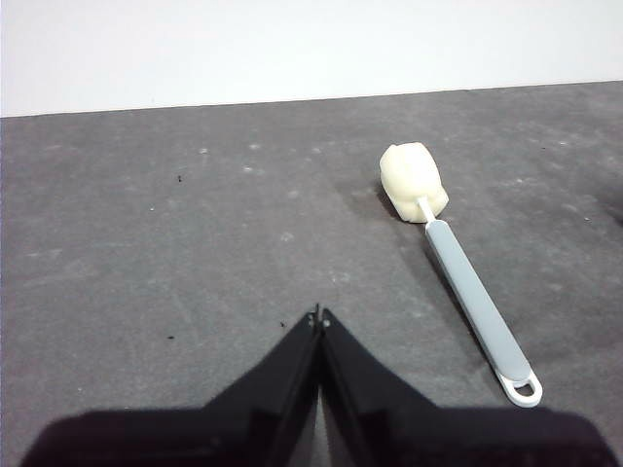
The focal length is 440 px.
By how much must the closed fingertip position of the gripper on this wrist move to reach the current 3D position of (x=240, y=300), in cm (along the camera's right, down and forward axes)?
(-5.5, 2.0, 18.2)

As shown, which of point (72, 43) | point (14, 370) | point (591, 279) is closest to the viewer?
point (14, 370)

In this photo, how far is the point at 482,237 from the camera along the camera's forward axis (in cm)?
39.0

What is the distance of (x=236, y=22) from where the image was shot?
65.6 centimetres

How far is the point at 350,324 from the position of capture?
29.6 cm

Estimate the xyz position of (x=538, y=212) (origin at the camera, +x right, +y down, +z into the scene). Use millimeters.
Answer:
(214, -21, 432)

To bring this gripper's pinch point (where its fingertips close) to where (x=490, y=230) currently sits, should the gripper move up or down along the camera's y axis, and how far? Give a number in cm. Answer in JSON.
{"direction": "up", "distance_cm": 3.1}

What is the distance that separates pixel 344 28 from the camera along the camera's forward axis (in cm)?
69.8

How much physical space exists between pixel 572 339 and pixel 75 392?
0.303 meters

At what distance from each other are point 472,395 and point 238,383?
0.658 ft

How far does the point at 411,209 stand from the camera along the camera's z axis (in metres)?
0.395

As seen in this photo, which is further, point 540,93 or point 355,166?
point 540,93

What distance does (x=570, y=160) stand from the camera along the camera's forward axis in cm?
54.2

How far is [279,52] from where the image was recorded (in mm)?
691

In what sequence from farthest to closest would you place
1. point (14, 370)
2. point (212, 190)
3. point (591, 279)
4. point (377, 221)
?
point (212, 190) → point (377, 221) → point (591, 279) → point (14, 370)

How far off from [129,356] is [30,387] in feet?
0.175

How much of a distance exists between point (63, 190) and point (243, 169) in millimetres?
186

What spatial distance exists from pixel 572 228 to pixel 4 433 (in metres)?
0.447

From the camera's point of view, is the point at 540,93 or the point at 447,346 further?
the point at 540,93

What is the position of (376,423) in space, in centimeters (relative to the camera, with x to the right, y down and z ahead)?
(0.8, 2.7, 6.4)

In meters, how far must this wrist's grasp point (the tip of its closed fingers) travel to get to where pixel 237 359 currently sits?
0.153

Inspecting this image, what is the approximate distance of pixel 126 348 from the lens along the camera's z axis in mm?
276

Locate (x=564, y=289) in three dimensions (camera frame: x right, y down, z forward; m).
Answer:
(0.183, 0.041, 0.332)

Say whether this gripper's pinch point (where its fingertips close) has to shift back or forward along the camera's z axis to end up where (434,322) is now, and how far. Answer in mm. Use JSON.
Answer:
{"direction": "forward", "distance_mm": 166}

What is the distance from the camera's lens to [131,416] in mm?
57

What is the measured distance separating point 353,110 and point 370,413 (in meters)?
0.674

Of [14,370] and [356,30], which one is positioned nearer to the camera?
[14,370]
